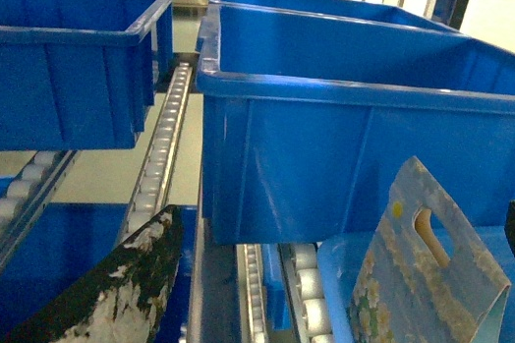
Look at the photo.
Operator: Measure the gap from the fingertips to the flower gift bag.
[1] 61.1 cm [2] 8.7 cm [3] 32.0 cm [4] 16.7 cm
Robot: [4] 16.7 cm
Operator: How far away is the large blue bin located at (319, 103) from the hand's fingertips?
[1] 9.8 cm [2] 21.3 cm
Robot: [2] 21.3 cm
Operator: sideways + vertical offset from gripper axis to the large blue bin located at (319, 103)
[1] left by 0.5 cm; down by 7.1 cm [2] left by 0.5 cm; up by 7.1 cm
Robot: [1] left by 0.5 cm; down by 7.1 cm
